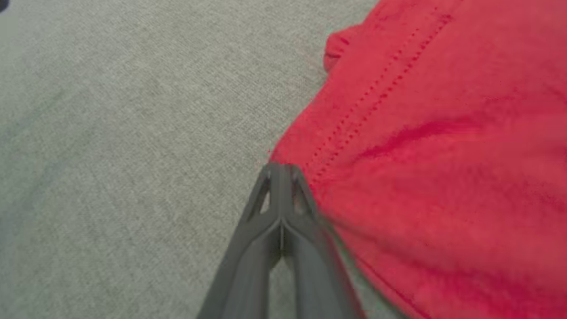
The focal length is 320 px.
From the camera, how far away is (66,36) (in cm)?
22.2

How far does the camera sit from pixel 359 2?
182 mm

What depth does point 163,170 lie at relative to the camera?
139mm

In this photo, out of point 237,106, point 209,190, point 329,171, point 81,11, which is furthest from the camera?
point 81,11

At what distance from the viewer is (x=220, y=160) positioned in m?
0.135

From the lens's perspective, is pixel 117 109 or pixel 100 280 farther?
pixel 117 109

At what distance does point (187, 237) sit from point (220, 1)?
0.160 metres

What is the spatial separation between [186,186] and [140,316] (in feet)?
0.159

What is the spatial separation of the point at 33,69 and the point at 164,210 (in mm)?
169

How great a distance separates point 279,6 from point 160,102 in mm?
93

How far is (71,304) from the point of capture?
0.383ft

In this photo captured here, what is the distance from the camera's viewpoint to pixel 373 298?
9.6 centimetres

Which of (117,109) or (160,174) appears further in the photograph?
(117,109)

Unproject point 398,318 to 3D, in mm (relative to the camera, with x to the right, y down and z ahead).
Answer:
(32, 44, 92)

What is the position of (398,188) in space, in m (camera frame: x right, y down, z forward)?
(0.033, 0.008, 0.096)

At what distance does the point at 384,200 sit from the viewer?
0.313ft

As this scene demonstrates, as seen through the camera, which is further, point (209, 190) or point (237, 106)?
point (237, 106)

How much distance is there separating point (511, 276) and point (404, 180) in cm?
3.4

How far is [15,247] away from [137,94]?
90 mm

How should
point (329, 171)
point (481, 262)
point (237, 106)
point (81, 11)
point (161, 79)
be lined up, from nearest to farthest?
point (481, 262)
point (329, 171)
point (237, 106)
point (161, 79)
point (81, 11)

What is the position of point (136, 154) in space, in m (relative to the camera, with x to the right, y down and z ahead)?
(-0.068, -0.002, 0.147)

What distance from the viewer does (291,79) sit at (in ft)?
0.506

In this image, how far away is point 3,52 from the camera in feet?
0.766
